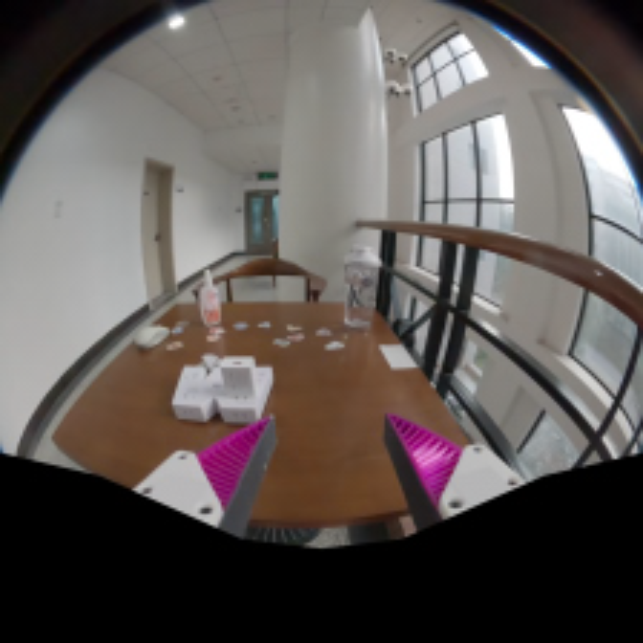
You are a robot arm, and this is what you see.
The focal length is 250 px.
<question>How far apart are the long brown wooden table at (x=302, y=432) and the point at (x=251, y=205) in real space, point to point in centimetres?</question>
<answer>789 centimeters</answer>
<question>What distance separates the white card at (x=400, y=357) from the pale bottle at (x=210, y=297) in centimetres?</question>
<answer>48 centimeters</answer>
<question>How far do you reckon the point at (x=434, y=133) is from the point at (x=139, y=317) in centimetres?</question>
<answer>660 centimeters</answer>
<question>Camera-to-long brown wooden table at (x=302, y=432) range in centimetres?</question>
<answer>32 centimeters</answer>
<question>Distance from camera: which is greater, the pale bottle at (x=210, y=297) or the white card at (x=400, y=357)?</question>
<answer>the pale bottle</answer>
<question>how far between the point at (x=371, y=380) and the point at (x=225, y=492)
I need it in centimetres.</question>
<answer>39 centimeters</answer>
